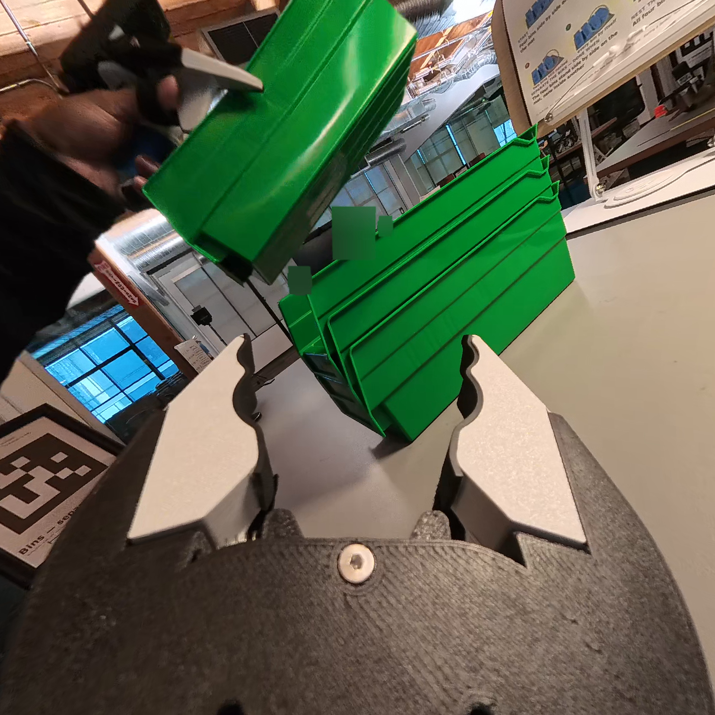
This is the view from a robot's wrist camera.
Prompt: Which is nearest the camera out of the instruction board at column 603, row 50 and the marker card at column 35, row 476?
Response: the instruction board

Prompt: what is distance of point column 88, row 32 to the camera
Response: approximately 10.6 in

Prompt: Measure point column 49, row 632 to the marker card at column 35, row 476, straight line.
Response: approximately 30.9 in

Prompt: Quick one: depth of point column 411, row 228?
Response: approximately 9.0 in

